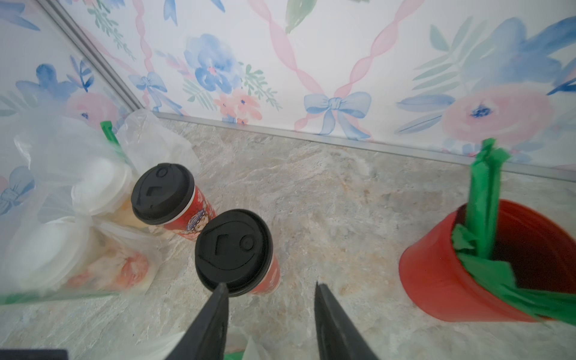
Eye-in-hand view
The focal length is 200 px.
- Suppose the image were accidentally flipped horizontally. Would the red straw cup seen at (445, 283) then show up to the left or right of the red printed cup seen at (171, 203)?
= left
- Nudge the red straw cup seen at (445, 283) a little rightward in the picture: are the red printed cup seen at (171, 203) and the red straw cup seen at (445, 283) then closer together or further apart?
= further apart
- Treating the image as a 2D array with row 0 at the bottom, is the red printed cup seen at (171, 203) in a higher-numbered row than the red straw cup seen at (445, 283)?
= yes
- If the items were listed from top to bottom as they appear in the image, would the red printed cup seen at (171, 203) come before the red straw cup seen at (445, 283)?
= yes
